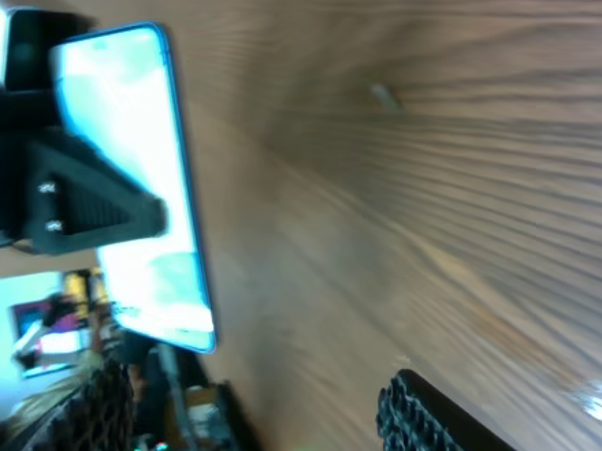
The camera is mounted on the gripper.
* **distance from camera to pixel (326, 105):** 0.341 metres.
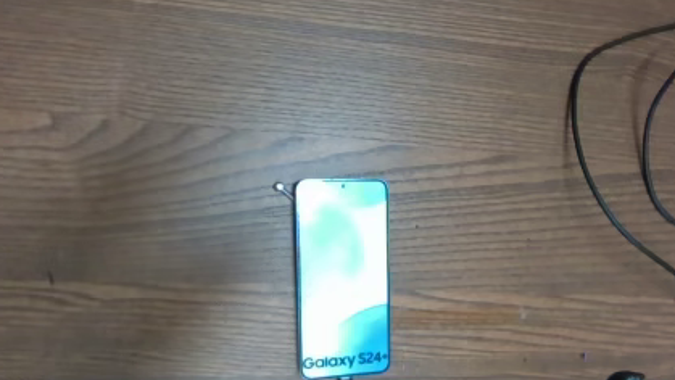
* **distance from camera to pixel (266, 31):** 0.416 metres.
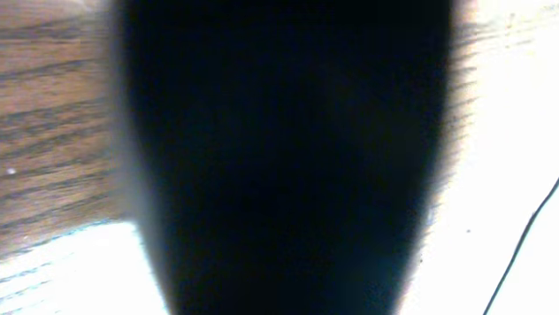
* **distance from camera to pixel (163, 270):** 0.102 metres.
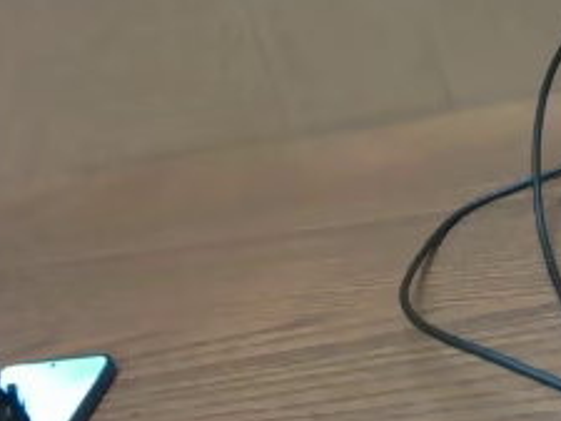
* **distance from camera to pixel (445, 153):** 0.575 metres.
